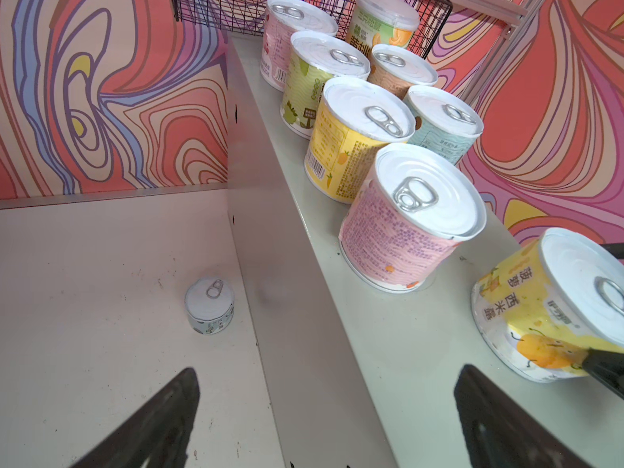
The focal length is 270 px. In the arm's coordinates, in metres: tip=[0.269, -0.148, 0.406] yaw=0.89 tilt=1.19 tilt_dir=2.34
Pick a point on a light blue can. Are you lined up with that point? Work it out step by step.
Light blue can: pixel (447, 124)
Spot straight below the gripper: (241, 454)
Error right in the image ≈ 0.107 m
Error up in the image ≈ 0.189 m
Image right, in the arm's axes = (cos(yaw), sin(yaw)) = (cos(0.89), sin(0.89)) = (0.629, 0.777)
Image up, in the arm's axes = (-sin(yaw), cos(yaw)) = (-0.777, 0.629)
Move = error right × image right + error up × image up = 0.107 × (0.629, 0.777) + 0.189 × (-0.777, 0.629) = (-0.080, 0.202) m
Target = tip + move = (0.269, -0.148) + (-0.080, 0.202) = (0.189, 0.054) m
Distance to move = √((-0.080)² + 0.202²) = 0.217 m
Lined up (within 0.02 m)? 0.217 ≥ 0.02, so no
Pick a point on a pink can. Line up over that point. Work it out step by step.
Pink can: pixel (419, 210)
Spot straight below the gripper: (241, 454)
Error right in the image ≈ 0.052 m
Error up in the image ≈ 0.082 m
Image right, in the arm's axes = (cos(yaw), sin(yaw)) = (cos(0.89), sin(0.89)) = (0.629, 0.777)
Image up, in the arm's axes = (-sin(yaw), cos(yaw)) = (-0.777, 0.629)
Move = error right × image right + error up × image up = 0.052 × (0.629, 0.777) + 0.082 × (-0.777, 0.629) = (-0.031, 0.092) m
Target = tip + move = (0.269, -0.148) + (-0.031, 0.092) = (0.238, -0.056) m
Distance to move = √((-0.031)² + 0.092²) = 0.097 m
Lined up already (within 0.02 m)? 0.097 ≥ 0.02, so no
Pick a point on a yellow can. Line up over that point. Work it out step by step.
Yellow can: pixel (363, 119)
Spot straight below the gripper: (241, 454)
Error right in the image ≈ 0.026 m
Error up in the image ≈ 0.159 m
Image right, in the arm's axes = (cos(yaw), sin(yaw)) = (cos(0.89), sin(0.89)) = (0.629, 0.777)
Image up, in the arm's axes = (-sin(yaw), cos(yaw)) = (-0.777, 0.629)
Move = error right × image right + error up × image up = 0.026 × (0.629, 0.777) + 0.159 × (-0.777, 0.629) = (-0.107, 0.120) m
Target = tip + move = (0.269, -0.148) + (-0.107, 0.120) = (0.162, -0.028) m
Distance to move = √((-0.107)² + 0.120²) = 0.161 m
Lined up already (within 0.02 m)? 0.161 ≥ 0.02, so no
